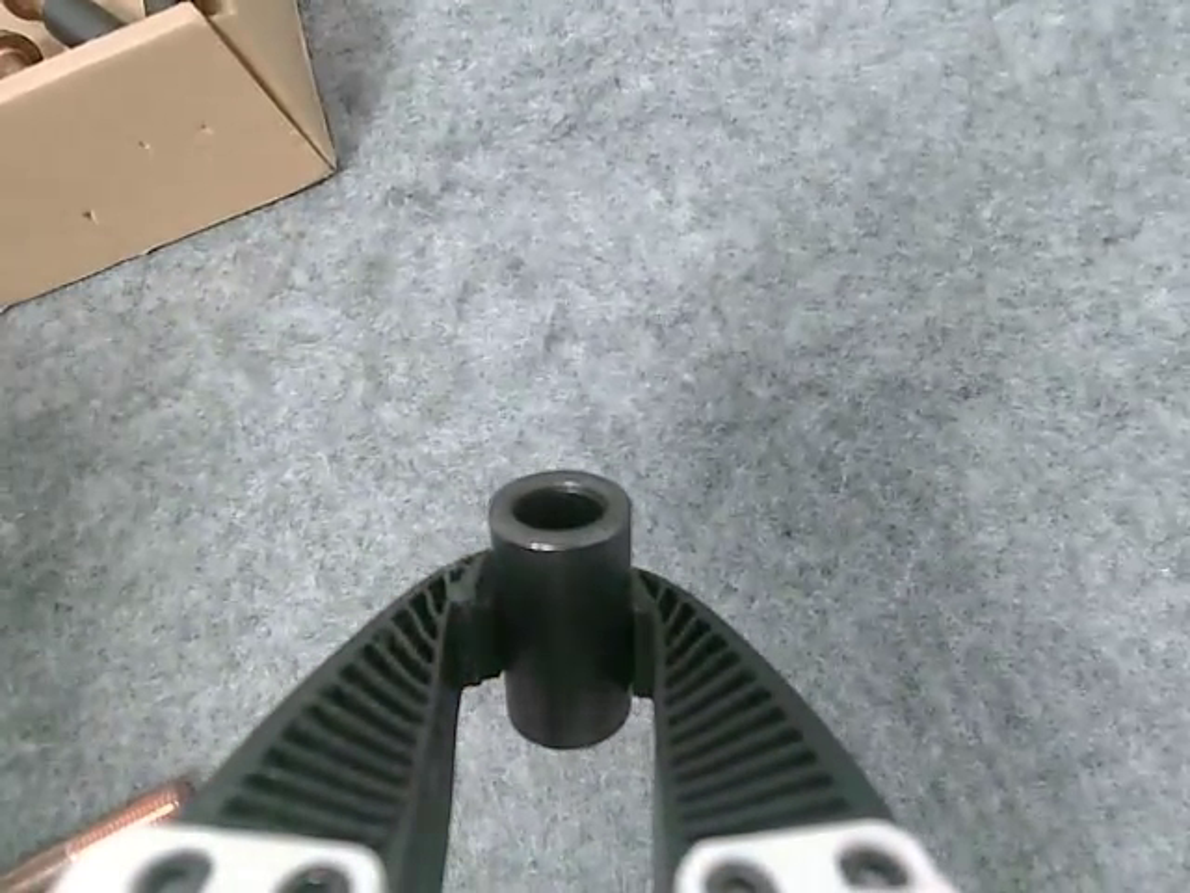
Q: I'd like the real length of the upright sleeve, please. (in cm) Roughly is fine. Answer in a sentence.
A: The maximum extent of the upright sleeve is roughly 4 cm.
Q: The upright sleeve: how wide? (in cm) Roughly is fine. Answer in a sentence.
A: Edge to edge, the upright sleeve spans 2 cm.
